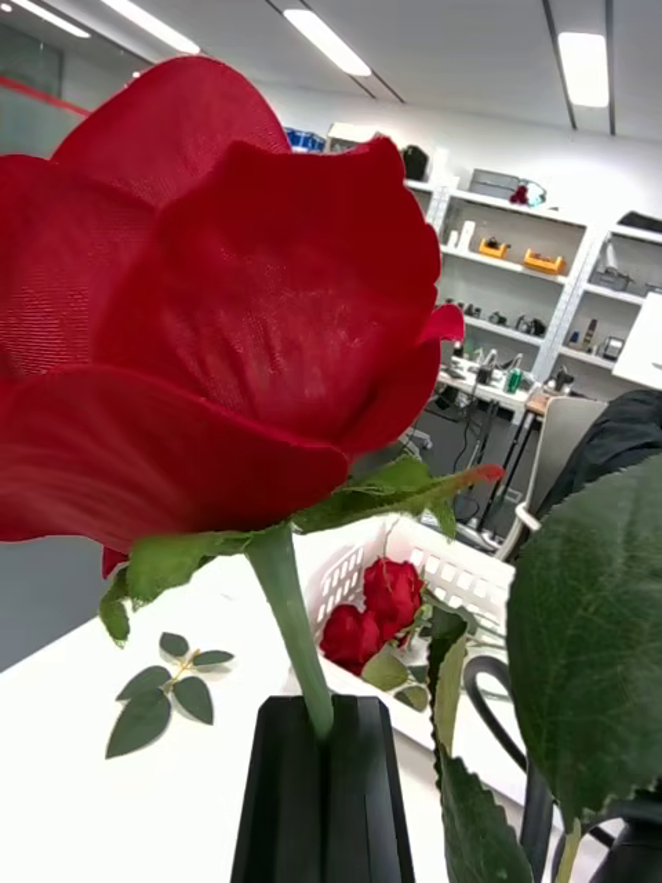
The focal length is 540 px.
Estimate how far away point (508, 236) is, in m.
5.37
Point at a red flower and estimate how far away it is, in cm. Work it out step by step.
Location: (350, 639)
Opposite edges: (326, 622), (377, 652)
Span in the image = √((377 − 326)² + (652 − 622)²) = 59 px
Physical span ≈ 6.7 cm
Depth = focal length × physical span / span in the image = 540 × 6.7 / 59 = 61.3 cm
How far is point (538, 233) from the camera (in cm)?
526.4
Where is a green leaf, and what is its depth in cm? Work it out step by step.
Location: (144, 719)
Opposite edges: (108, 742), (168, 701)
Span in the image = √((168 − 108)² + (742 − 701)²) = 73 px
Physical span ≈ 6.5 cm
Depth = focal length × physical span / span in the image = 540 × 6.5 / 73 = 48.1 cm
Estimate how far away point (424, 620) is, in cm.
71.0
